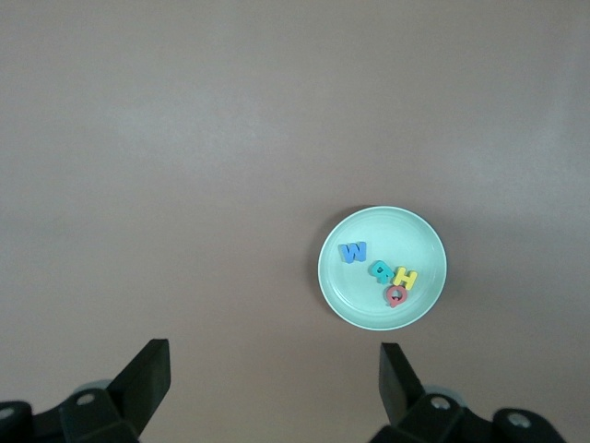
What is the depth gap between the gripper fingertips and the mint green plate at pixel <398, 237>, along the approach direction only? Around 40.9 cm to go.
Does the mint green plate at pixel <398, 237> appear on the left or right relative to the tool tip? Right.
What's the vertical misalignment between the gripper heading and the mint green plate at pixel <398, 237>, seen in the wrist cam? 0.7 cm up.
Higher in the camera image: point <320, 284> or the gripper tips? In the camera image, point <320, 284> appears higher than the gripper tips.
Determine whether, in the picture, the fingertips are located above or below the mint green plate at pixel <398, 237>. In the picture, the fingertips are below the mint green plate at pixel <398, 237>.
